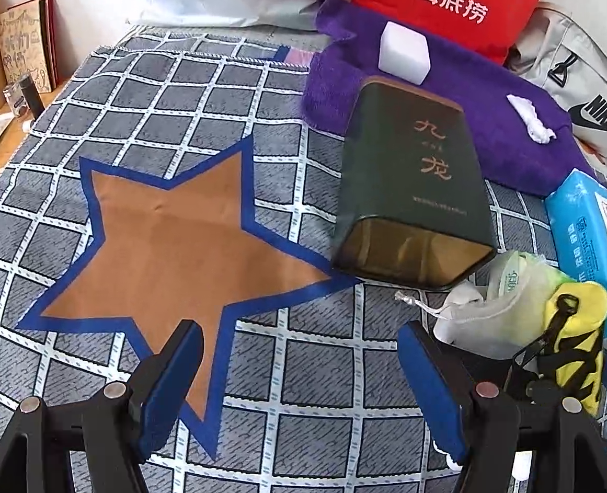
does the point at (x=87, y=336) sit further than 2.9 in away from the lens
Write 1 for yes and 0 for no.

1

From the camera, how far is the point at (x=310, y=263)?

Roughly 18.6 cm

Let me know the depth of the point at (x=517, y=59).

Roughly 34.0 cm

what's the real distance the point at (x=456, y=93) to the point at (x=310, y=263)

Roughly 28.1 cm

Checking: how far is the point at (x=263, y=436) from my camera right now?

Roughly 13.8 cm

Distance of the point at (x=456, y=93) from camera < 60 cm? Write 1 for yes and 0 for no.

1

